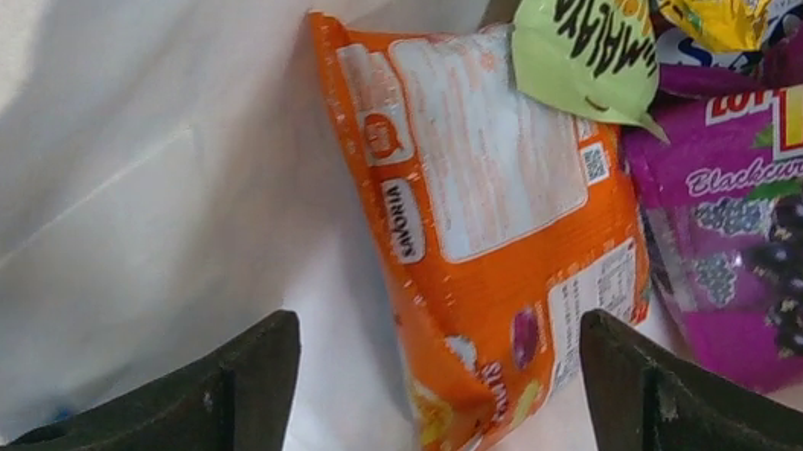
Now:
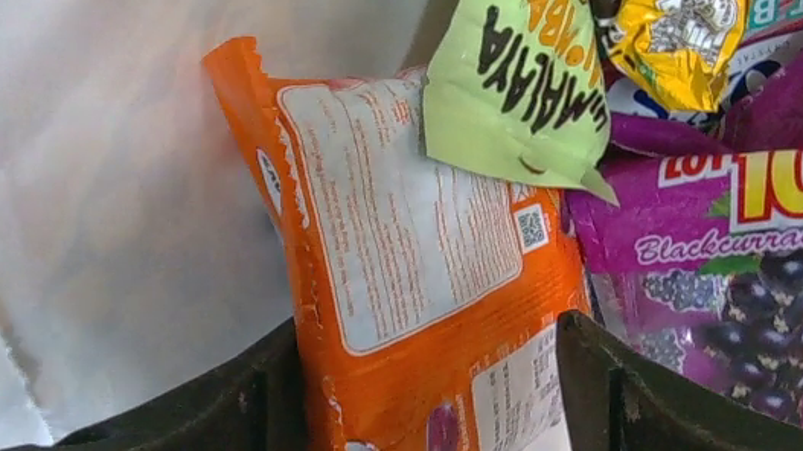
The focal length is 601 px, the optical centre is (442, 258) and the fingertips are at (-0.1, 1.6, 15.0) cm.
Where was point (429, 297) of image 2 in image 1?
[513, 217]
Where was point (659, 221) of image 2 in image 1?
[707, 156]
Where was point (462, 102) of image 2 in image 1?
[541, 46]
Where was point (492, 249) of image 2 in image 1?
[564, 179]
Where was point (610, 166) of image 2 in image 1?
[660, 110]
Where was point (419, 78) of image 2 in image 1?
[502, 30]
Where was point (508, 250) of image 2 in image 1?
[576, 181]
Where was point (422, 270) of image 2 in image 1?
[507, 194]
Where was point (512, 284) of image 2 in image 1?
[580, 211]
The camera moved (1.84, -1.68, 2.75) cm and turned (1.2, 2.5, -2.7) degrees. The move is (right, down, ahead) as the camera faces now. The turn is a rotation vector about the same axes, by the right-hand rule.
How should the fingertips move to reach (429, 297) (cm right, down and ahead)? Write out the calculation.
Same point in image 1: (513, 217)
Lens distortion: small
Without the rotation = (513, 217) rotated by (-1.2, -2.5, 2.7) degrees = (488, 233)
Parallax in y = 233 - 297 = -64 px
Pixels from centre = 233 - 258 = -25 px
Depth = (focal length · move down - pixels from centre · move ahead) / parallax = (601 · (-1.68) - (-25) · 2.75) / (-64) = (-1009.68 - (-68.75)) / (-64) = -940.93 / (-64) = 14.7 cm
Right of the camera = (x - centre x) · depth / focal length = (429 - 442) · 14.7 / 601 = -0.3 cm
Down from the camera = (y - centre y) · depth / focal length = (297 - 258) · 14.7 / 601 = 1.0 cm
From the fingertips = (right, down, depth) - fingertips = (-0.3, 1.0, 14.7) - (-0.1, 1.6, 15.0) = (-0.2, -0.6, -0.3) cm
Between the fingers? yes
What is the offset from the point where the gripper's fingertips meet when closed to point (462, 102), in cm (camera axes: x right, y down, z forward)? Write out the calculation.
Same point in image 1: (541, 46)
Lens distortion: small
Without the rotation = (541, 46) rotated by (-1.2, -2.5, 2.7) degrees = (523, 66)
Parallax in x = 523 - 462 = 61 px
Pixels from centre = 523 - 442 = 81 px
Depth = (focal length · move right - pixels from centre · move ahead) / parallax = (601 · 1.84 - 81 · 2.75) / 61 = (1105.84 - 222.75) / 61 = 883.09 / 61 = 14.5 cm
Right of the camera = (x - centre x) · depth / focal length = (462 - 442) · 14.5 / 601 = 0.5 cm
Down from the camera = (y - centre y) · depth / focal length = (102 - 258) · 14.5 / 601 = -3.8 cm
From the fingertips = (right, down, depth) - fingertips = (0.5, -3.8, 14.5) - (-0.1, 1.6, 15.0) = (0.6, -5.4, -0.5) cm
Between the fingers? no
